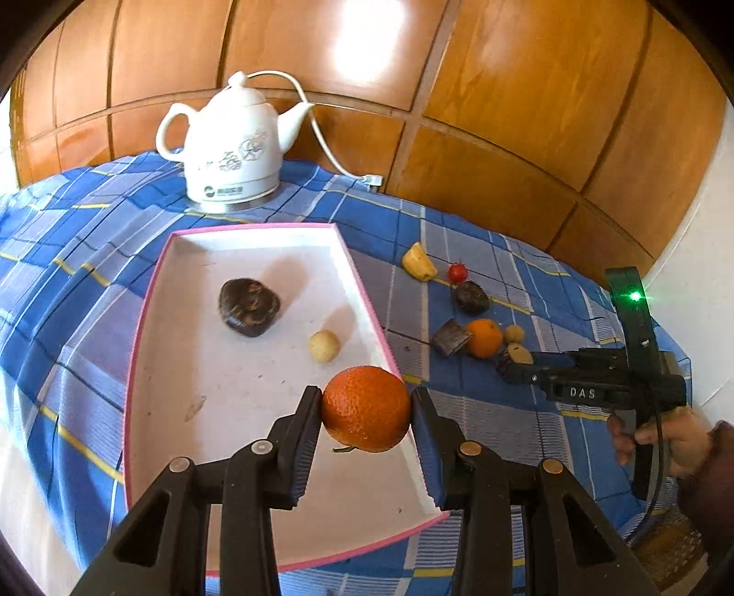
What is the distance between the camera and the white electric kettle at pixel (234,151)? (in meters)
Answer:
0.28 m.
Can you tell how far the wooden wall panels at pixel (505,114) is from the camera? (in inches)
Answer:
14 in.
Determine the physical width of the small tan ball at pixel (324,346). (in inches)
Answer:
1 in.
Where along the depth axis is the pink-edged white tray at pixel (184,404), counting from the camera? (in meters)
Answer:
0.16 m.
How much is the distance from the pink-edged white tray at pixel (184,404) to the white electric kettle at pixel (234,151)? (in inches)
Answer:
12 in.
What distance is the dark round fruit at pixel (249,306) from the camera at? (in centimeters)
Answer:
20 cm.
